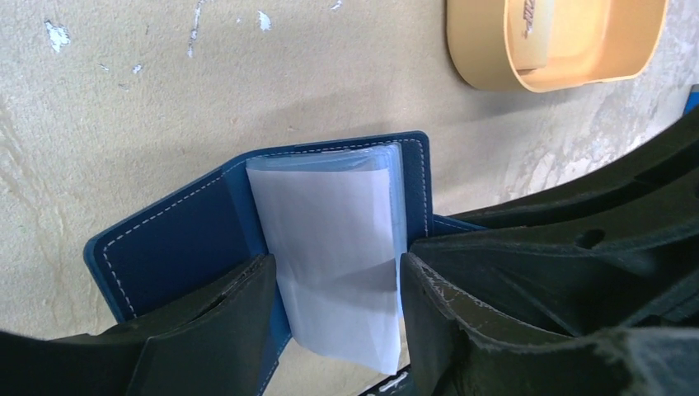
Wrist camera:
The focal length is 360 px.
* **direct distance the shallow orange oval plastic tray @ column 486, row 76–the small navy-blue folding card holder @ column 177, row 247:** 17.4 cm
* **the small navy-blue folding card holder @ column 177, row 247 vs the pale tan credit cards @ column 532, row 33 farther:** the pale tan credit cards
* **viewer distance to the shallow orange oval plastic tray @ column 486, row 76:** 19.4 cm
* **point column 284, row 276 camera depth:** 16.2 cm
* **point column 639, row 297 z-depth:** 11.2 cm
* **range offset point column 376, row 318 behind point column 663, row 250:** 5.1 cm
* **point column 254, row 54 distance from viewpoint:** 14.8 cm
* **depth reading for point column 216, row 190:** 13.3 cm
